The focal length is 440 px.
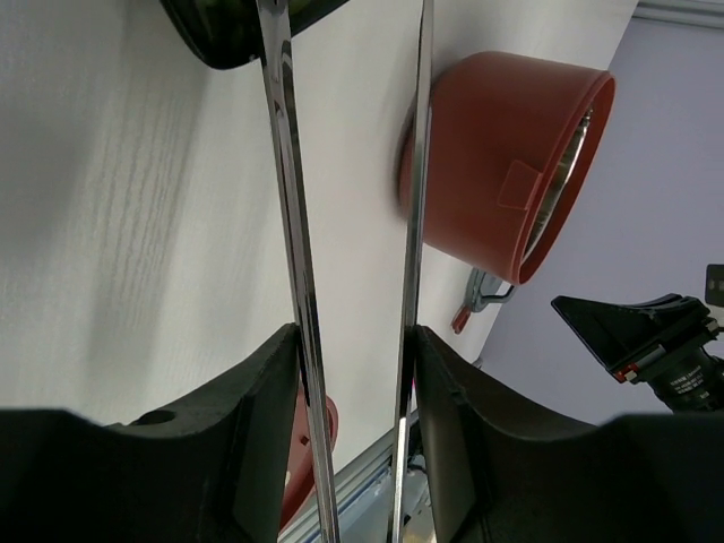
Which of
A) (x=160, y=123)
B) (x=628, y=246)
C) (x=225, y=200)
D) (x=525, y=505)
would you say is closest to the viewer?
(x=525, y=505)

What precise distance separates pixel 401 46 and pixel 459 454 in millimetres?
226

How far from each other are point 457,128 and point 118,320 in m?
0.20

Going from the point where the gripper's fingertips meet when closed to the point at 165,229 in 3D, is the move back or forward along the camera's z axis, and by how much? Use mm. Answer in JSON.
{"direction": "forward", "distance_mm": 19}

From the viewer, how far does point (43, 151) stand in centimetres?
12.4

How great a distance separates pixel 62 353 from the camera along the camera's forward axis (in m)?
0.15

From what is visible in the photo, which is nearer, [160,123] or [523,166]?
[160,123]

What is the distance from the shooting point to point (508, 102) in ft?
0.81

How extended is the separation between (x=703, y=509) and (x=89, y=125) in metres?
0.16

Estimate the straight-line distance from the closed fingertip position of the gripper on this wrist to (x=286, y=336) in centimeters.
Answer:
3.1

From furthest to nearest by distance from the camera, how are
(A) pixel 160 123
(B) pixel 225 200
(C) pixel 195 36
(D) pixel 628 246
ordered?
(D) pixel 628 246 → (B) pixel 225 200 → (A) pixel 160 123 → (C) pixel 195 36

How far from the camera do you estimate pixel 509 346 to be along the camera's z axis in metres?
0.94

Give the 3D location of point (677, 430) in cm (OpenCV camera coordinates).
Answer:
(2.4, 1.2, 3.3)

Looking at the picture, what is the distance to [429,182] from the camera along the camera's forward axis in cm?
27.6

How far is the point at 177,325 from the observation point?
0.20 m

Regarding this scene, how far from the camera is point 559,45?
469mm

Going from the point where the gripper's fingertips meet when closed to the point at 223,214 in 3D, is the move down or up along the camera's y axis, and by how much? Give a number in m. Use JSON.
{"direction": "up", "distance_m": 0.046}

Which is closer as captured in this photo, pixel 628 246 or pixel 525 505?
pixel 525 505

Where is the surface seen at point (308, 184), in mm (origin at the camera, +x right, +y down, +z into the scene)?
(-29, -47, 227)

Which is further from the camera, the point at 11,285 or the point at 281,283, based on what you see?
the point at 281,283

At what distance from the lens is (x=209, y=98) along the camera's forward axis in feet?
0.53

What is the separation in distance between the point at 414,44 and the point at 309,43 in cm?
8.9

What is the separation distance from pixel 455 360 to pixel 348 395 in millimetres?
309

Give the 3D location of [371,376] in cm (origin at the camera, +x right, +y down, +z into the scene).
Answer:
(0.8, 9.8, 43.0)

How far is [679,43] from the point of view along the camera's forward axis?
747 mm

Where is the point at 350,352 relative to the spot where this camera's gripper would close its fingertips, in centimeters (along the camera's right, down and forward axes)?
(-0.9, 4.4, 21.4)

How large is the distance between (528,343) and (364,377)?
614mm
